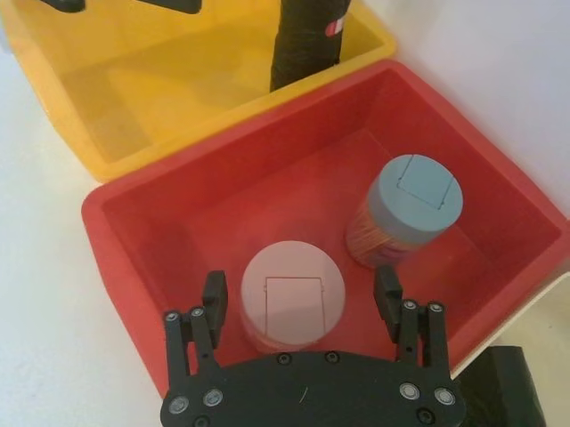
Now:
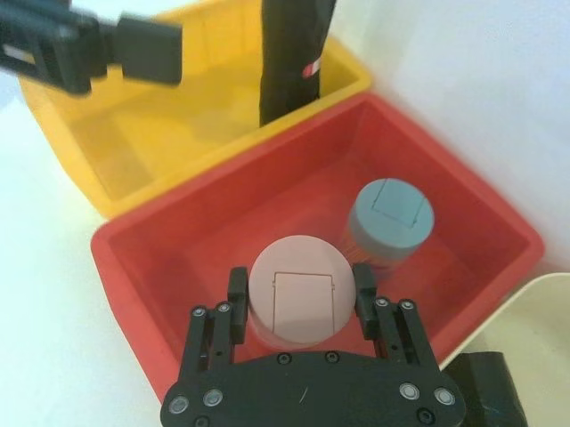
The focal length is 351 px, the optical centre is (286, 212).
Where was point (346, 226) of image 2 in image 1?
[365, 204]
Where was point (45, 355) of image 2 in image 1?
[30, 327]
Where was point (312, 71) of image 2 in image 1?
[335, 30]
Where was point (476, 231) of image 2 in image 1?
[500, 218]
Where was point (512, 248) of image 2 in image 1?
[540, 238]
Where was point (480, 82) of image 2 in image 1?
[523, 52]
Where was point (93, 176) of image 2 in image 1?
[86, 134]
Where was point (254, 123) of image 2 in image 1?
[264, 87]
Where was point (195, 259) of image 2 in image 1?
[195, 232]
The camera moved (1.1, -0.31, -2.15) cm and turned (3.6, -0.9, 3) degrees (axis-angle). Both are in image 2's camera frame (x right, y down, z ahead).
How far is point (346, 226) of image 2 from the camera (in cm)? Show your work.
Same point in image 1: (365, 204)
Lens distortion: small
Corrected for the turn = (365, 204) rotated by (-3.6, 0.9, -3) degrees = (371, 222)
Shift in x = 371 - 346 = 25 px
Pixels from centre = 371 - 286 = 85 px
Depth = (focal length × move right - pixels from centre × move ahead) / shift = (351 × 1.1 - 85 × (-2.15)) / 25 = (386.1 - (-182.75)) / 25 = 568.85 / 25 = 22.8 cm
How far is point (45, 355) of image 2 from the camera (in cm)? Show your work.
Same point in image 1: (30, 327)
Lens distortion: small
Corrected for the turn = (30, 327) rotated by (-3.6, 0.9, -3) degrees = (39, 364)
Shift in y = 364 - 355 = 9 px, too small to triangulate
Estimated depth ≈ 24.2 cm
